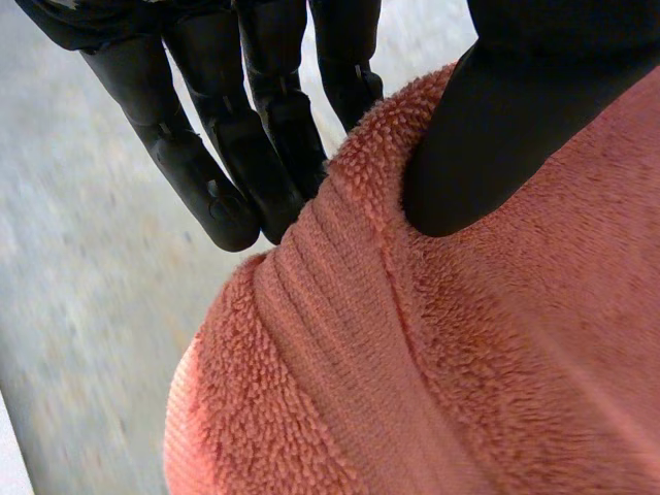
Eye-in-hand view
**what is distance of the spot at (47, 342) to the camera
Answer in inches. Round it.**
22 in

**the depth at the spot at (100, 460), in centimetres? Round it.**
47 cm

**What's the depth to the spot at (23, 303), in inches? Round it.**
23 in

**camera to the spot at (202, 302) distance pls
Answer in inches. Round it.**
22 in

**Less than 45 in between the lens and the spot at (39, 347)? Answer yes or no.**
yes

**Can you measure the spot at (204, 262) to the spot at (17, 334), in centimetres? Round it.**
27 cm

